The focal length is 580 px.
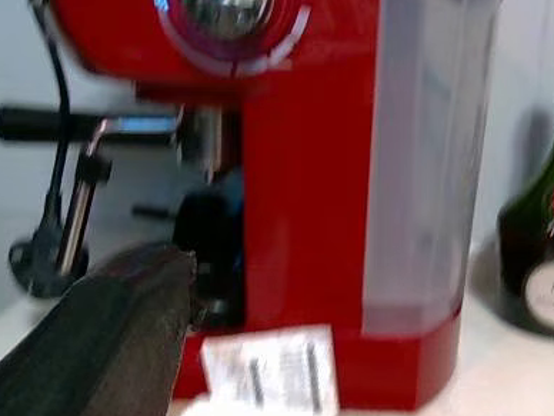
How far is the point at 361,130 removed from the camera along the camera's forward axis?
275 millimetres

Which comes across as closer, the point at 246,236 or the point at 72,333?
the point at 72,333

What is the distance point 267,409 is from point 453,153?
16.5cm

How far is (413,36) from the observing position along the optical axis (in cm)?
27.0

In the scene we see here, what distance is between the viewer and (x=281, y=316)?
0.301 m

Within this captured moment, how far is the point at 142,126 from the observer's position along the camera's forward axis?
342 mm

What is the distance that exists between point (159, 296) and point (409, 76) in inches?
8.71

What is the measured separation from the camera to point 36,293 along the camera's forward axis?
0.354 meters

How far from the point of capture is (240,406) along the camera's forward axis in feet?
0.987

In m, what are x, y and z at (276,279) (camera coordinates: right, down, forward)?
(0.000, 0.037, 0.298)

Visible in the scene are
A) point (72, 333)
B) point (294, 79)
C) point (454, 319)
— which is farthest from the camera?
point (454, 319)

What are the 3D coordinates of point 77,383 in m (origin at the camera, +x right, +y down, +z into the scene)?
(-0.021, 0.019, 0.063)

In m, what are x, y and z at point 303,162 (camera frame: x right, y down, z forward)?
(0.013, -0.022, 0.282)

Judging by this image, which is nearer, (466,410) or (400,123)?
(400,123)

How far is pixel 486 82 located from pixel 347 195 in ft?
0.335

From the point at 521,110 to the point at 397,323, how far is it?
248 millimetres

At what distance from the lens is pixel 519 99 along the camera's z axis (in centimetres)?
44.9

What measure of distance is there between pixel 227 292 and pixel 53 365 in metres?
0.267

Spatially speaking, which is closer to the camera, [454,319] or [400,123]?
[400,123]

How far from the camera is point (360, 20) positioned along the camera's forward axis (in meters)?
0.265

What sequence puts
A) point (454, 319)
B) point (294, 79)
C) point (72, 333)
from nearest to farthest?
point (72, 333)
point (294, 79)
point (454, 319)

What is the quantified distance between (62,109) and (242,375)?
0.674ft

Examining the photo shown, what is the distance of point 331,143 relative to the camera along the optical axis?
10.94 inches
